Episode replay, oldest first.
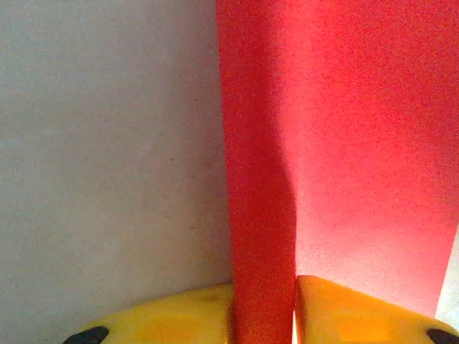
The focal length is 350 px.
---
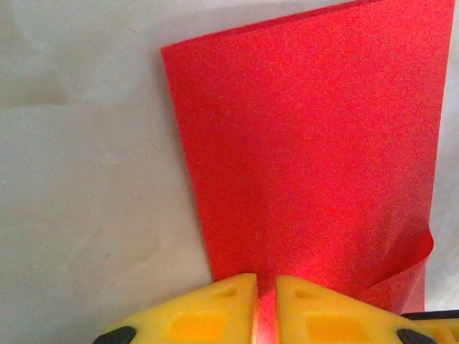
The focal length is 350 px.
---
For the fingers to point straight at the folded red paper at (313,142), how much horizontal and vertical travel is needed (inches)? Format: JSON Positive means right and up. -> {"right_in": 0.5, "up_in": 1.5}
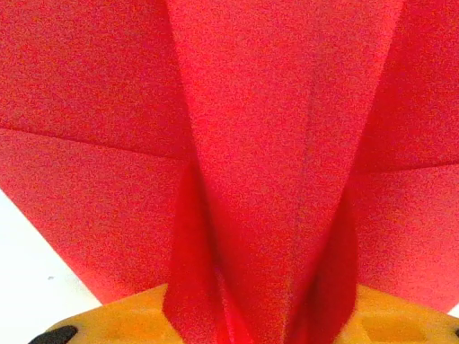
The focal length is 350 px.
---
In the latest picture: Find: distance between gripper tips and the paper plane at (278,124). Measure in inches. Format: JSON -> {"estimate_in": 2.1}
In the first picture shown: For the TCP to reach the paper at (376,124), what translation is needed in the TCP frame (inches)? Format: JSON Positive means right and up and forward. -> {"right_in": 1.1, "up_in": 1.7, "forward_in": 0.6}
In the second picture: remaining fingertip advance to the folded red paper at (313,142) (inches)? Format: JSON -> {"estimate_in": 0.5}
